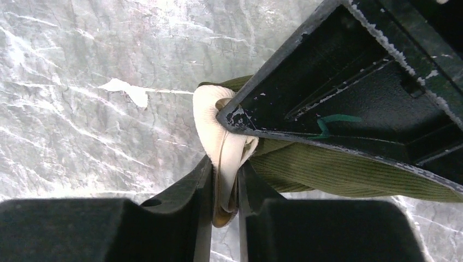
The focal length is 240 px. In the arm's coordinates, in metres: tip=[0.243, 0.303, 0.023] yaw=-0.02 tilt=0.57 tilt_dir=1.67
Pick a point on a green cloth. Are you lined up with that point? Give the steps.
Green cloth: pixel (300, 166)
Spot straight below the gripper: (226, 159)
Error right in the picture ≈ 0.043 m
Error up in the picture ≈ 0.004 m
Picture right, in the arm's axes = (cos(yaw), sin(yaw)) = (cos(-0.02), sin(-0.02)) = (1.000, -0.020)
Picture up, in the arm's axes = (-sin(yaw), cos(yaw)) = (0.020, 1.000)
Move = error right × picture right + error up × picture up = 0.043 × (1.000, -0.020) + 0.004 × (0.020, 1.000) = (0.043, 0.003) m
New position = tip + move = (0.243, 0.303) + (0.043, 0.003) = (0.286, 0.306) m
Distance to move = √(0.043² + 0.003²) = 0.043 m
Lined up (within 0.02 m)? 0.043 ≥ 0.02, so no
